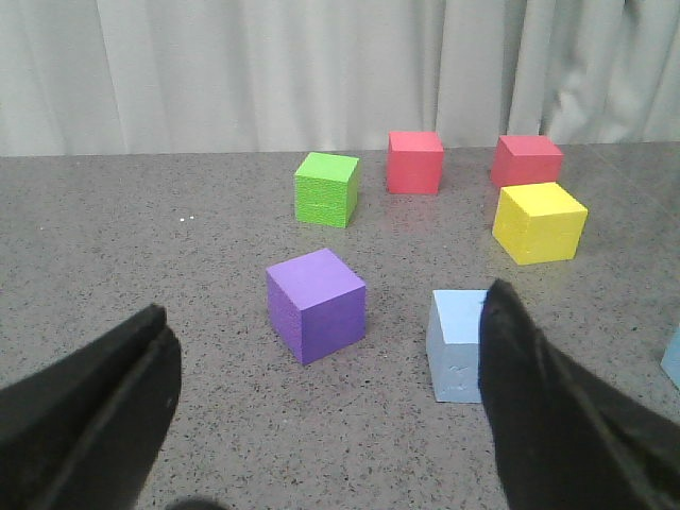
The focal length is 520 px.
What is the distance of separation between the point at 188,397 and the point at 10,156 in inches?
20.82

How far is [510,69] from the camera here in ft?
2.395

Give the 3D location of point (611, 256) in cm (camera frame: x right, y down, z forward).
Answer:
(28.3, 2.6, 54.9)

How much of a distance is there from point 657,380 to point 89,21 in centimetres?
70.1

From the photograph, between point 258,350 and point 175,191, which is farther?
point 175,191

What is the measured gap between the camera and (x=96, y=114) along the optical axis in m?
0.701

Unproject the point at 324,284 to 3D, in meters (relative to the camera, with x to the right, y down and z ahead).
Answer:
(-0.013, 0.041, 0.409)

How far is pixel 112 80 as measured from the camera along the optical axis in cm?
67.7

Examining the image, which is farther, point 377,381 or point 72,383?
point 377,381

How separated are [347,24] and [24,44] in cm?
40.0

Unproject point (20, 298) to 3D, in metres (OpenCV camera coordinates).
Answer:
(-0.291, 0.061, 0.478)

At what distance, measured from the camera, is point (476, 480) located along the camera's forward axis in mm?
338

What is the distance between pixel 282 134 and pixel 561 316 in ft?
1.471

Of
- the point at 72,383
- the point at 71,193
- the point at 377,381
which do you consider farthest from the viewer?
the point at 71,193

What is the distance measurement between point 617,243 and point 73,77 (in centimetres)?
68.2

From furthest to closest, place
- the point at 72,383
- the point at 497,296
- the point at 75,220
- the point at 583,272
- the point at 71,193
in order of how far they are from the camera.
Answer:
the point at 71,193 > the point at 75,220 > the point at 583,272 > the point at 497,296 > the point at 72,383

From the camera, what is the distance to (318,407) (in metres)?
0.383

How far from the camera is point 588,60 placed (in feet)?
2.387

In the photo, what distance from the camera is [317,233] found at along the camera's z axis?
57.6 centimetres

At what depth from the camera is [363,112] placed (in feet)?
2.424

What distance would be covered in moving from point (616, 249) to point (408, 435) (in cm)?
33.9

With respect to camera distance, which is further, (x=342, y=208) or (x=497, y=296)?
(x=342, y=208)

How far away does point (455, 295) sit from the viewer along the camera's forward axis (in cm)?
39.9
